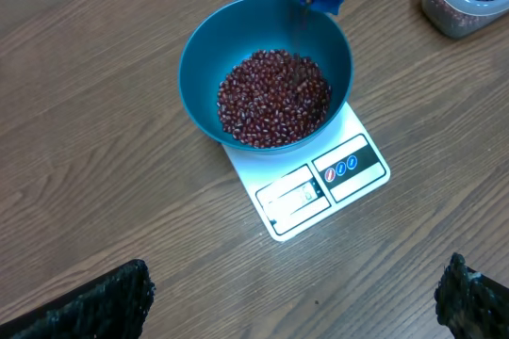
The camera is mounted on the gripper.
How much more must the gripper move forward for its fingers to be level with the bowl seen at (254,24)?
A: 30.0 centimetres B: 14.5 centimetres
Answer: A
Tell me the distance from the camera to the white scale seen at (303,183).
A: 16.0 centimetres B: 34.3 centimetres
Answer: B
how to center the jaws on the bowl seen at (254,24)? left or right, up or down, how much
A: left 5.1 centimetres, down 6.9 centimetres B: right 5.1 centimetres, up 6.9 centimetres C: left 5.1 centimetres, up 6.9 centimetres D: right 5.1 centimetres, down 6.9 centimetres
Answer: C
